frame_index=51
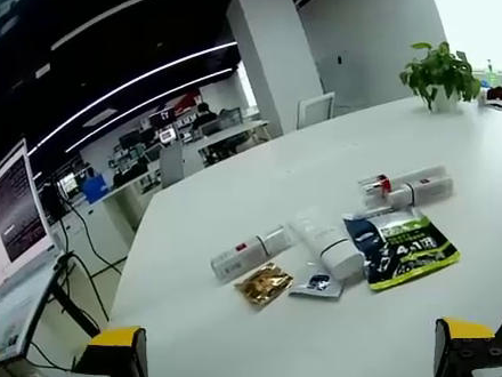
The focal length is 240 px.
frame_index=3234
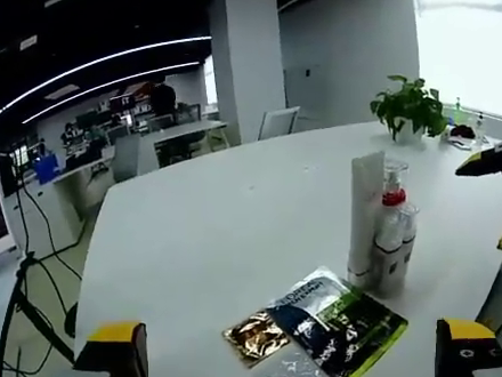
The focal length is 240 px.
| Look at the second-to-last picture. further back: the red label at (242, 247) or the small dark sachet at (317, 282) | The red label. |
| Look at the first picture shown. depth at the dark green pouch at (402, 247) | 24.3 cm. |
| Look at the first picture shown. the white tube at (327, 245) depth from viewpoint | 27.3 cm. |
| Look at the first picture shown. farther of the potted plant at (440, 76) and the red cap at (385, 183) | The potted plant. |
